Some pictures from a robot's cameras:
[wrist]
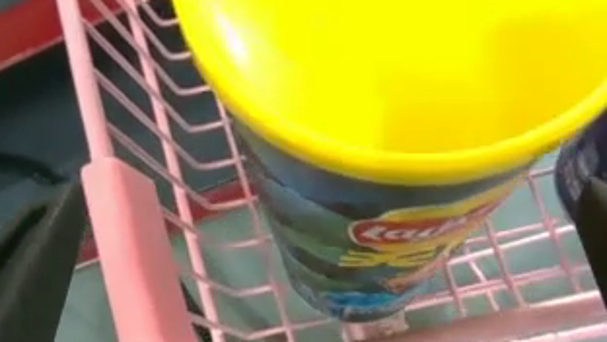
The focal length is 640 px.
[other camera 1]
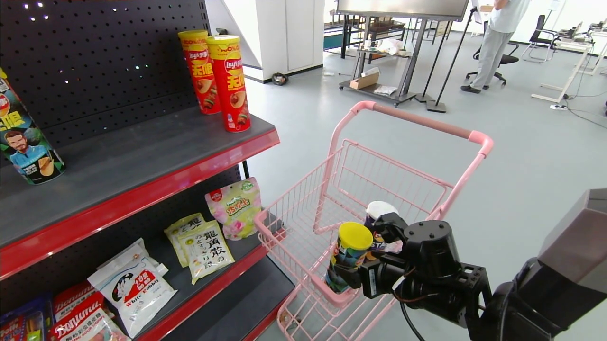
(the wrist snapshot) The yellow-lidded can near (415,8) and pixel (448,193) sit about 2.7 centimeters from each other.
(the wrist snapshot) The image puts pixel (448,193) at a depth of 9.4 centimeters.
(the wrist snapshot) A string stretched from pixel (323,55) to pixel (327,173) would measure 1.6 centimeters.
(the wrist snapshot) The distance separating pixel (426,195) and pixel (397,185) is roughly 0.7 centimeters.
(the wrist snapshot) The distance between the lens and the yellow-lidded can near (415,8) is 8.9 centimeters.
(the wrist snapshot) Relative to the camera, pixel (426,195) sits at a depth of 9.5 centimeters.
